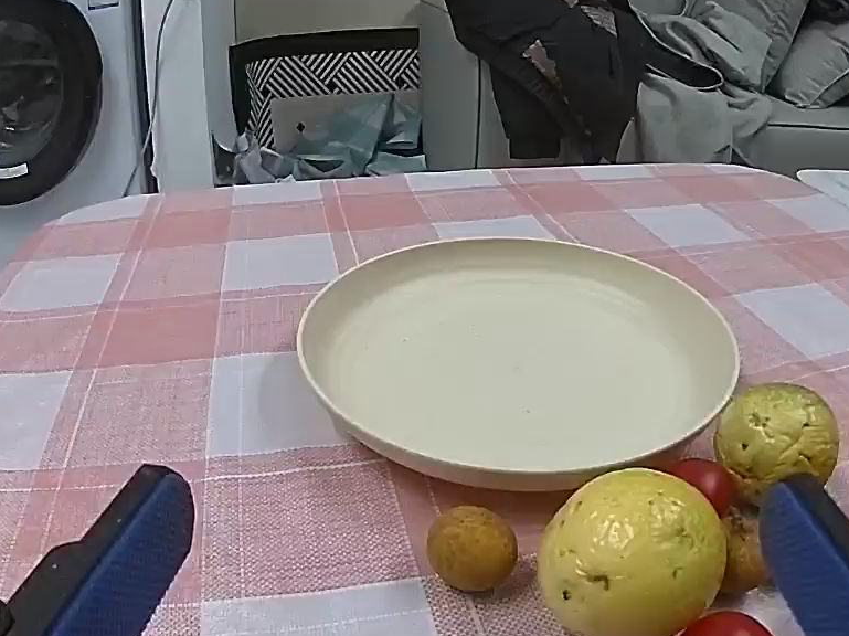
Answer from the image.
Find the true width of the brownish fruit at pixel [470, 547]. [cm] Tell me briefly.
Maybe 2.7 cm.
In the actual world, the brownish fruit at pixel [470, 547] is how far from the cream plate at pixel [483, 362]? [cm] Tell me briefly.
My estimate is 13.2 cm.
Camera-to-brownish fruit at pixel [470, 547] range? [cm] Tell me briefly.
Its depth is about 19.0 cm.
